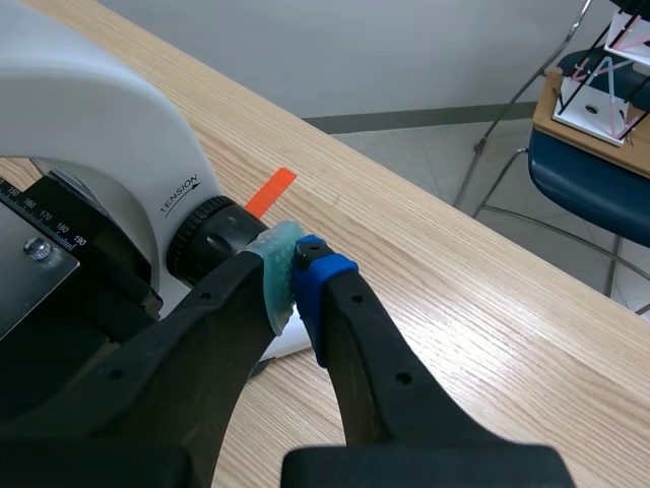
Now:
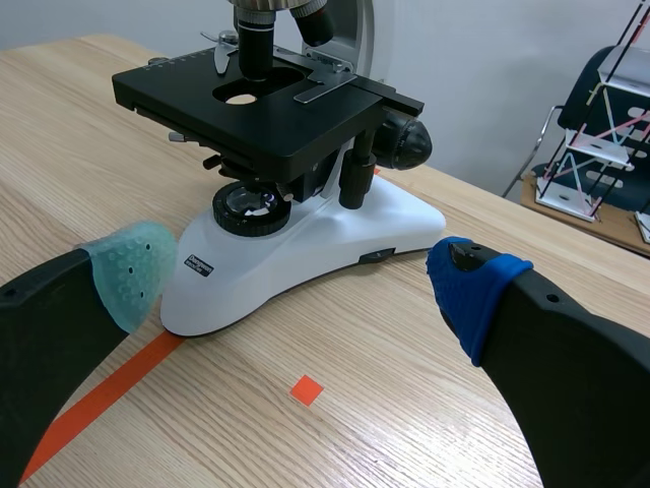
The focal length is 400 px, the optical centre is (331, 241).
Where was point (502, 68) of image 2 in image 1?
out of view
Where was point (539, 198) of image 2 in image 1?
[558, 113]
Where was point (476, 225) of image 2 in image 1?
[411, 273]
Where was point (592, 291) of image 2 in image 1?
[543, 385]
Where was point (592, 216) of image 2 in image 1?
[622, 138]
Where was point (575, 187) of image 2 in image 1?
[609, 94]
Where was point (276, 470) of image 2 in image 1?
out of view
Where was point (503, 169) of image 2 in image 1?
[528, 52]
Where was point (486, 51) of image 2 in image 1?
out of view
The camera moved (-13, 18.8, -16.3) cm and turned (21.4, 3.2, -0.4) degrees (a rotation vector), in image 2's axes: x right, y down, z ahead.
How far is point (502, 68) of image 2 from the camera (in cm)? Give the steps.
Same point in image 1: out of view, so can't triangulate
Estimated depth: about 129.9 cm
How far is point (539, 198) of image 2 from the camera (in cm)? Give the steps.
Same point in image 1: (558, 113)
Lens distortion: small
Corrected for the turn = (558, 113) rotated by (-21.4, -3.2, 0.4) degrees = (520, 269)
Disparity in y = 269 - 198 = 71 px
Pixels from centre = 269 - 241 = 28 px
Depth = (focal length * move down - pixels from centre * move ahead) / disparity = (400 * 18.8 - 28 * (-16.3)) / 71 = (7520 - (-456.4)) / 71 = 7976.4 / 71 = 112.3 cm
